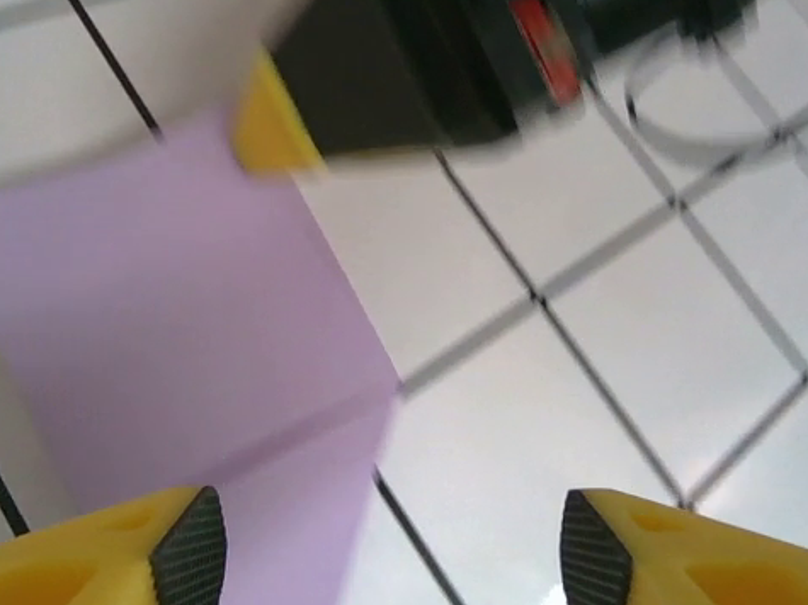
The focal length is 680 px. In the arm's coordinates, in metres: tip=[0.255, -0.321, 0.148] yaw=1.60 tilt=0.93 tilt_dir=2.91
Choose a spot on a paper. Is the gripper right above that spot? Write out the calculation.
Paper: at (172, 311)
Going straight down, the gripper lands at: (248, 552)
Error right in the image: about -0.033 m
Error up in the image: about 0.077 m
Image right, in the arm's axes = (cos(yaw), sin(yaw)) = (cos(1.60), sin(1.60)) = (-0.029, 1.000)
Image up, in the arm's axes = (-sin(yaw), cos(yaw)) = (-1.000, -0.029)
Move = error right * image right + error up * image up = -0.033 * (-0.029, 1.000) + 0.077 * (-1.000, -0.029) = (-0.076, -0.035) m
Target = tip + move = (0.255, -0.321) + (-0.076, -0.035) = (0.179, -0.356) m
Length of the move = sqrt((-0.076)^2 + (-0.035)^2) = 0.084 m
Lined up (within 0.02 m)? 0.084 >= 0.02, so no
